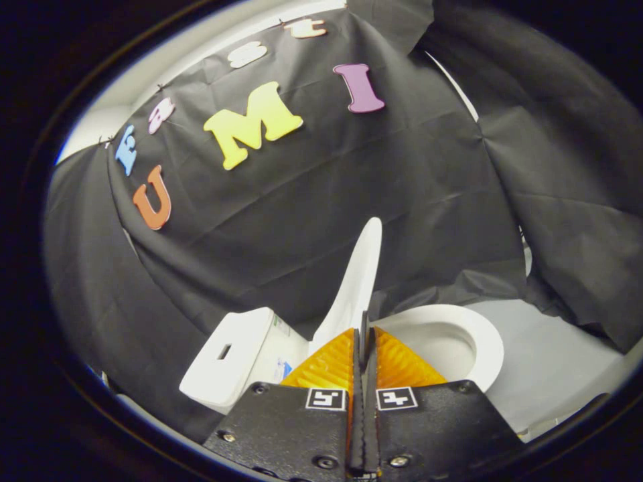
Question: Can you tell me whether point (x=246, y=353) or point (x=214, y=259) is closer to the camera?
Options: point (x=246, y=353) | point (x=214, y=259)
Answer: point (x=246, y=353)

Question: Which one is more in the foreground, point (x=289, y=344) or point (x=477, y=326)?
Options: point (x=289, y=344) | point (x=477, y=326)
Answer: point (x=477, y=326)

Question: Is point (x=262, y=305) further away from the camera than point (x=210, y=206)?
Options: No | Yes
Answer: Yes

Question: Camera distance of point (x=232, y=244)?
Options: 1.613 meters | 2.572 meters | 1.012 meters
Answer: 1.012 meters

